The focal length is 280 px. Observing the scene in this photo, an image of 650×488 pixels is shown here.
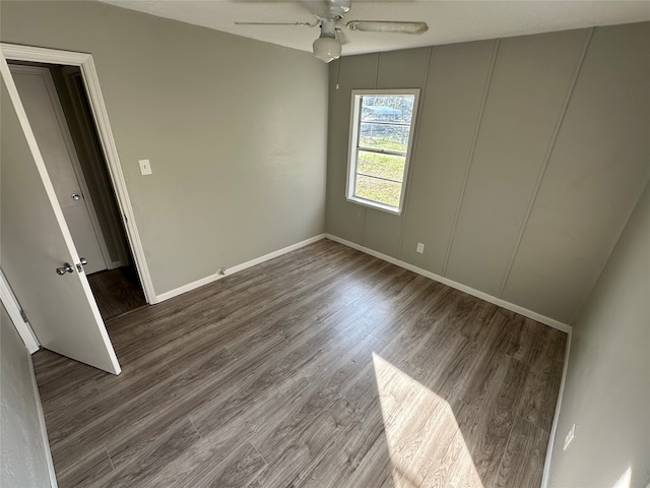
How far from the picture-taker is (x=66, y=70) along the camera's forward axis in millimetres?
2658

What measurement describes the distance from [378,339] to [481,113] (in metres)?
2.27

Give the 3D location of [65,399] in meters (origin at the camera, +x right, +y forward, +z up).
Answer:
(-1.73, 1.87, -1.03)

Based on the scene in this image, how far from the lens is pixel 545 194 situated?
2.43 m

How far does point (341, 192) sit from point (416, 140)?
1270 millimetres

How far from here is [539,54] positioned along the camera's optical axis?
2.21m

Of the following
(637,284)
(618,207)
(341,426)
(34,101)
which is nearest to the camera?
(637,284)

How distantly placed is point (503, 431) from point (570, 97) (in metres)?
2.47

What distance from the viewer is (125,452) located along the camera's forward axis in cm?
160

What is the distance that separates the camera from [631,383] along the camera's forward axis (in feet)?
3.36

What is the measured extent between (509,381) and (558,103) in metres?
2.20

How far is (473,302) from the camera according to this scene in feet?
9.86

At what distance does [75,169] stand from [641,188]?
5.03m

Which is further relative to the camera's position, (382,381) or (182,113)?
(182,113)

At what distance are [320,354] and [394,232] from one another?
192cm

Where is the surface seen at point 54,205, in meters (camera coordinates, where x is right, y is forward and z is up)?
(-1.49, 1.54, 0.21)

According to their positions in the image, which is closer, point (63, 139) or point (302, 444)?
point (302, 444)

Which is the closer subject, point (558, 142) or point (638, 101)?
point (638, 101)

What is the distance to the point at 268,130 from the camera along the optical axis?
320 centimetres

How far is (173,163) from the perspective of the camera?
101 inches

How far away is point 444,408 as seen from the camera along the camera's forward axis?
190 centimetres

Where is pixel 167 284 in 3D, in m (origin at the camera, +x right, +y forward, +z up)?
(-1.62, 2.88, -0.41)

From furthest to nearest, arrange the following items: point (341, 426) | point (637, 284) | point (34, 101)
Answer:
1. point (34, 101)
2. point (341, 426)
3. point (637, 284)
